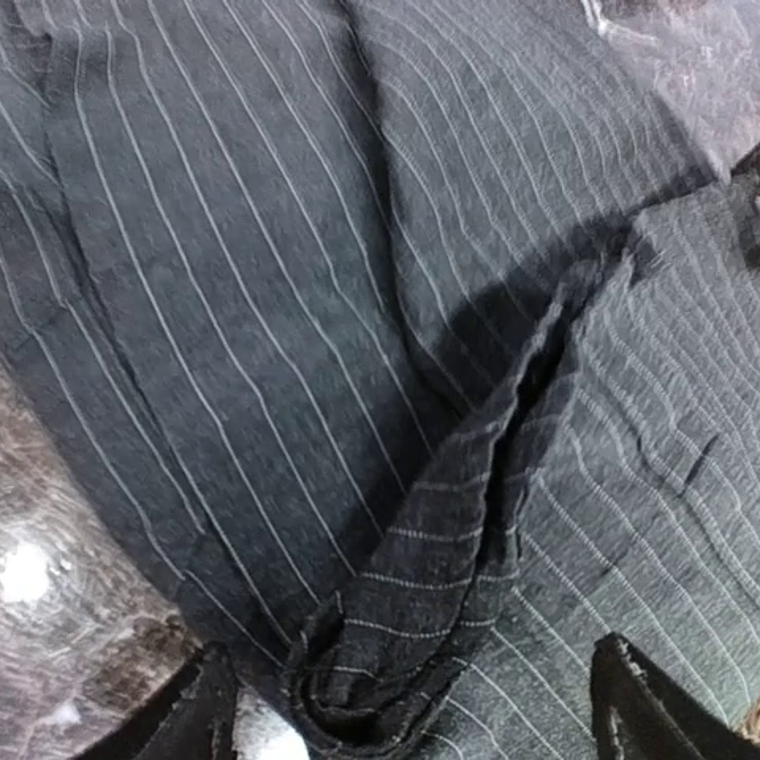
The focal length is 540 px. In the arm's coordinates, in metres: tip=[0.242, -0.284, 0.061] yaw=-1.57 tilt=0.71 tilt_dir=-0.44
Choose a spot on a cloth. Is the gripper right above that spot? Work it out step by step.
Cloth: pixel (433, 619)
Going straight down, the gripper lands at: (384, 645)
Offset right in the picture: about 0.010 m
Offset up in the picture: about 0.006 m
Picture right, in the arm's axes = (cos(yaw), sin(yaw)) = (cos(-1.57), sin(-1.57)) = (0.001, -1.000)
Picture up, in the arm's axes = (-sin(yaw), cos(yaw)) = (1.000, 0.001)
Move = offset right * picture right + offset up * picture up = 0.010 * (0.001, -1.000) + 0.006 * (1.000, 0.001) = (0.006, -0.010) m
Goal = tip + move = (0.242, -0.284) + (0.006, -0.010) = (0.248, -0.294) m
Length of the move = sqrt(0.006^2 + (-0.010)^2) = 0.012 m
Lined up (within 0.02 m)? 0.012 < 0.02, so yes
